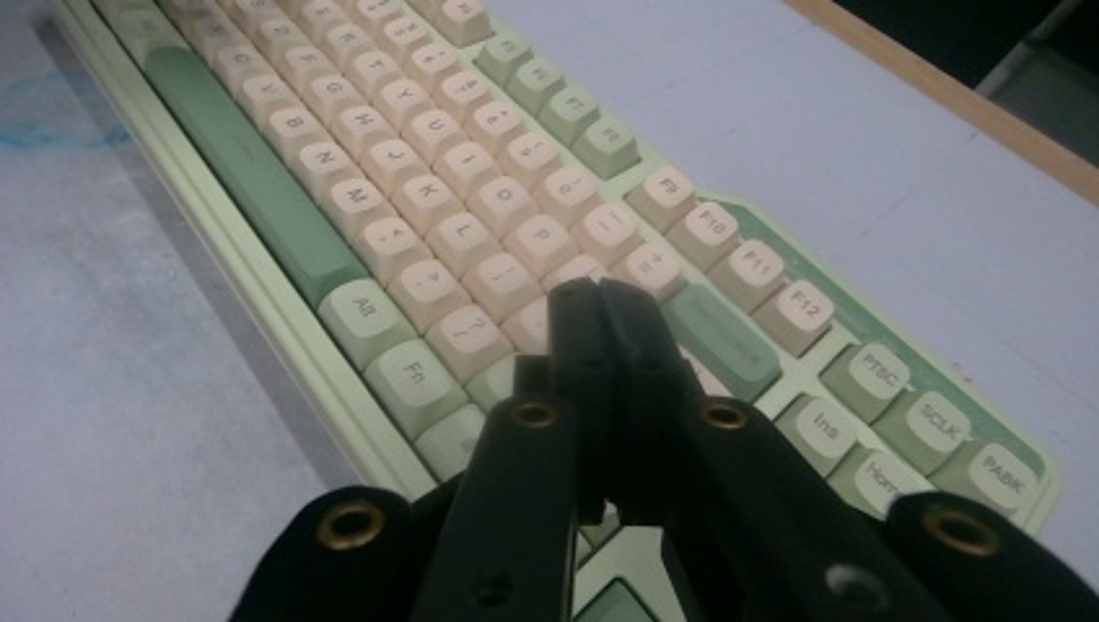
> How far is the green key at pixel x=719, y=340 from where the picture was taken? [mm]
About 158 mm from the camera.
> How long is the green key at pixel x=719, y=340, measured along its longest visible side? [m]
0.036 m.
